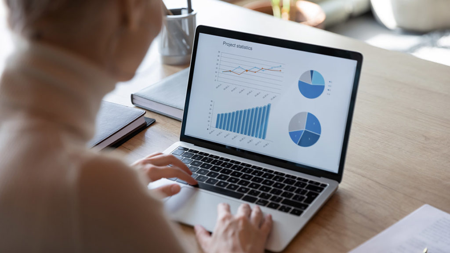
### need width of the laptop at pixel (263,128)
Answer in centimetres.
32

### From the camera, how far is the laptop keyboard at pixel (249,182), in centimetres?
105

